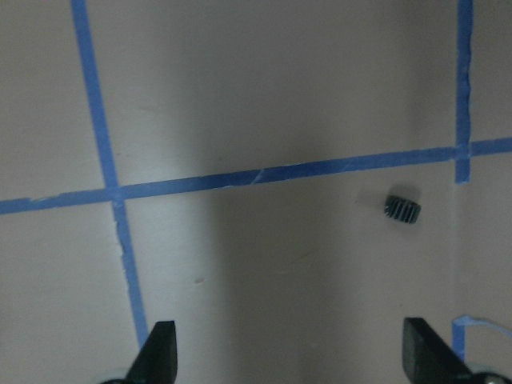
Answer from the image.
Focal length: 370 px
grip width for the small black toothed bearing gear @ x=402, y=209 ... 2 centimetres
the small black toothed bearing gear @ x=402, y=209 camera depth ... 25 centimetres
